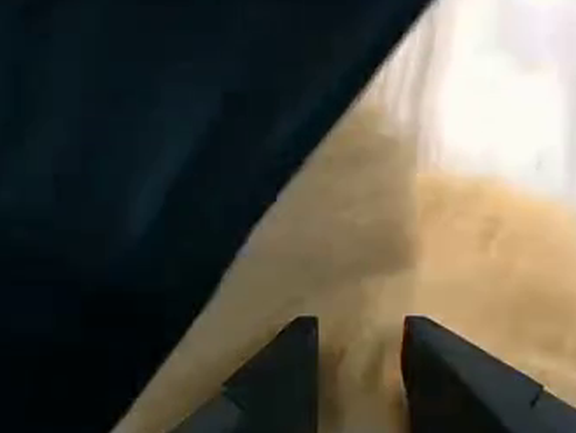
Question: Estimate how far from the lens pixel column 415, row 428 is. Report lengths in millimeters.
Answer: 96 mm.

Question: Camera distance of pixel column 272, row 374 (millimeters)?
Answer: 78 mm.

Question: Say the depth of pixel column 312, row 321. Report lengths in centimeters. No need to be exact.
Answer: 10 cm.

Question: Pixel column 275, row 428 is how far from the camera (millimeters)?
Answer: 63 mm.

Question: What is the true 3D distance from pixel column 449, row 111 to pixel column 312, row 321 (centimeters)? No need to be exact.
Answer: 15 cm.

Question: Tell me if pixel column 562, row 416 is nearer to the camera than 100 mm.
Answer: Yes.

